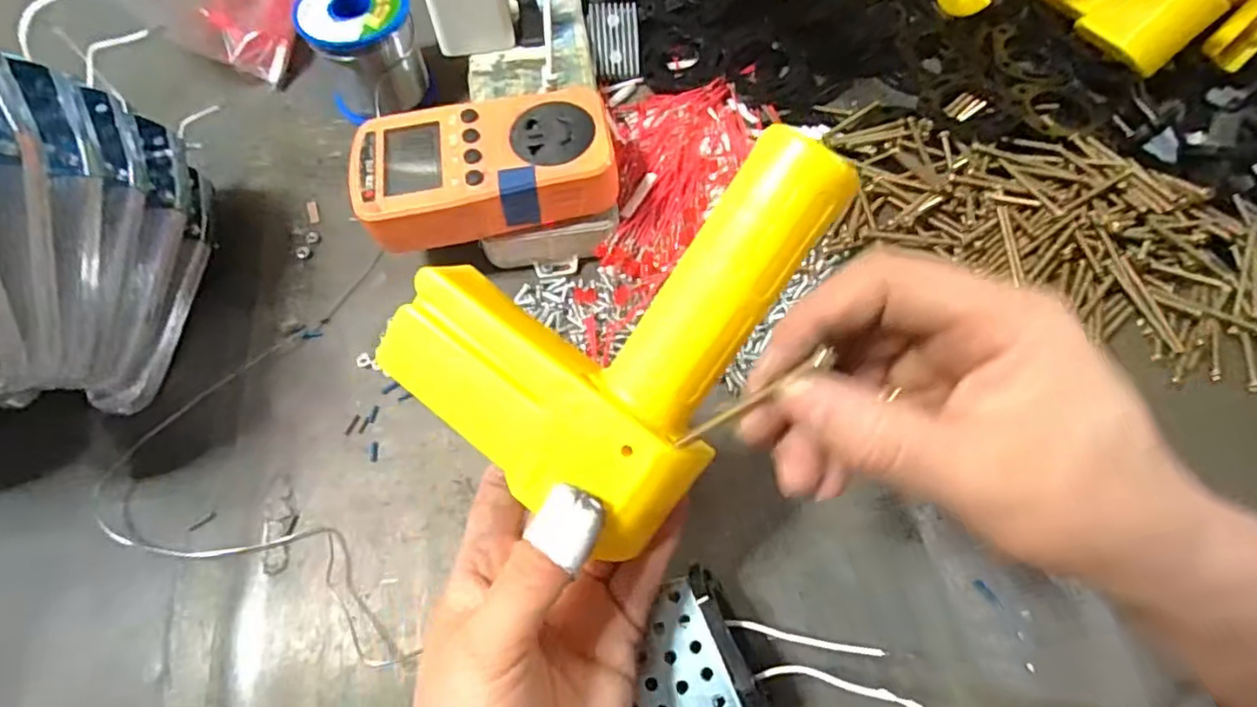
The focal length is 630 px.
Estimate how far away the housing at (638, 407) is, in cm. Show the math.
Edge pixels: (831, 148), (530, 540)
Actual size ~ 16.9 cm
Apparent size = sqrt((831 - 530)**2 + (540 - 148)**2) = 494 px
Depth = focal length * actual size / apparent size = 630 * 16.9 / 494 = 21.6 cm
